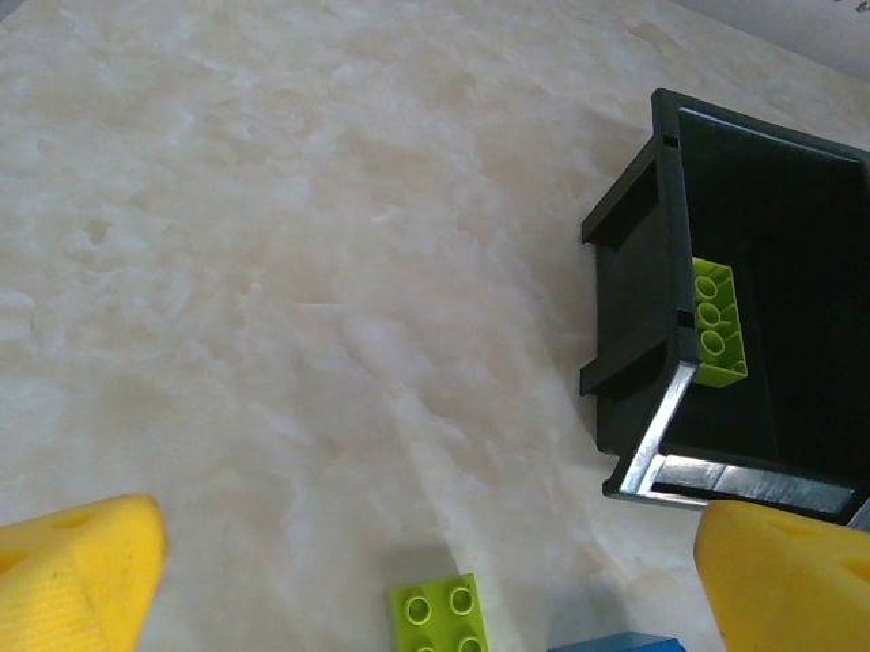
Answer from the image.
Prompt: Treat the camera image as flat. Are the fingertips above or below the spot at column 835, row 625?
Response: Above.

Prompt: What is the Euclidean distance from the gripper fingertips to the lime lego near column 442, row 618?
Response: Around 0.116 m.

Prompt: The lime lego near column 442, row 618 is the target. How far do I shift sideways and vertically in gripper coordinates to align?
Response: Right 0.005 m, down 0.102 m.

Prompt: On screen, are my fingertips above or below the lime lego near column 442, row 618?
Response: Above.

